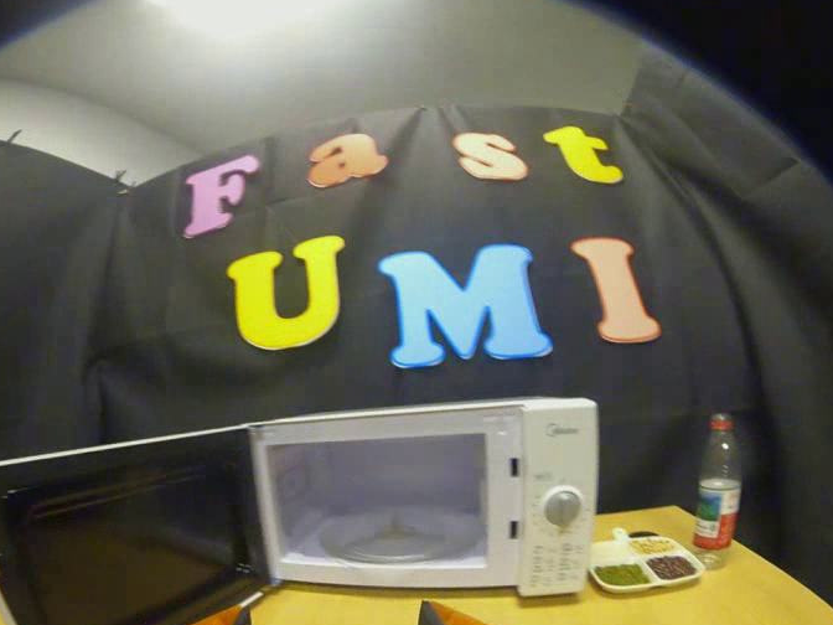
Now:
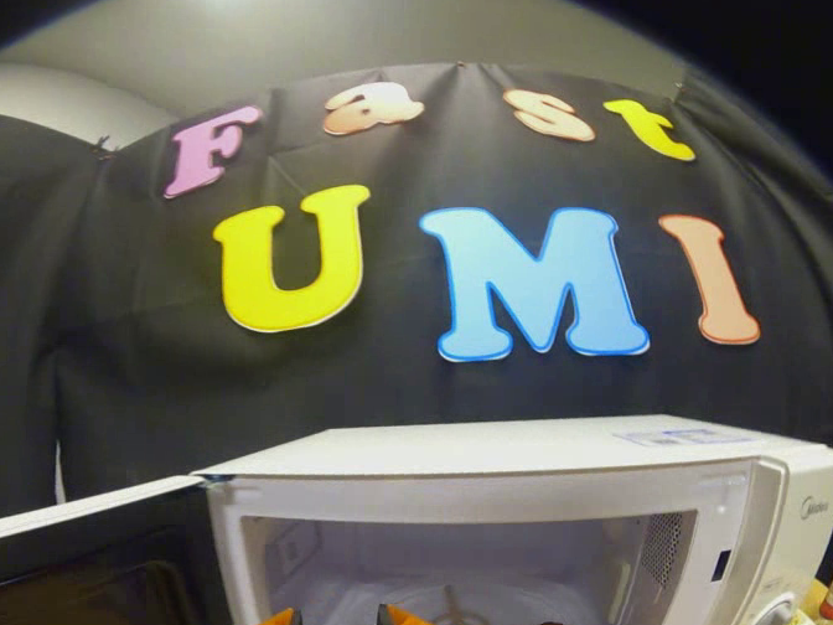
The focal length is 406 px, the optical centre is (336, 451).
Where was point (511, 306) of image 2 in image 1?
[443, 326]
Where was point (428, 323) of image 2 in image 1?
[385, 340]
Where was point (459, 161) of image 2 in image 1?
[412, 208]
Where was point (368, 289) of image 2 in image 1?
[343, 316]
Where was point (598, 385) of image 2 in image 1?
[510, 379]
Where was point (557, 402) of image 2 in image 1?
[475, 392]
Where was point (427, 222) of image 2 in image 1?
[384, 265]
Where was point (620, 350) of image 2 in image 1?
[527, 353]
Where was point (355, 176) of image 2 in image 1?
[333, 226]
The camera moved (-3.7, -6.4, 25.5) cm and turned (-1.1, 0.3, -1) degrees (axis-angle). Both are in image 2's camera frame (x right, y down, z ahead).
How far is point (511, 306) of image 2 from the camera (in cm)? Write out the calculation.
Same point in image 1: (443, 326)
Lens distortion: too large to triangulate
Depth by eye: about 53.1 cm
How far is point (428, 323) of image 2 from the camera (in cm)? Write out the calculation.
Same point in image 1: (385, 340)
Lens distortion: too large to triangulate
Depth by eye: about 57.3 cm
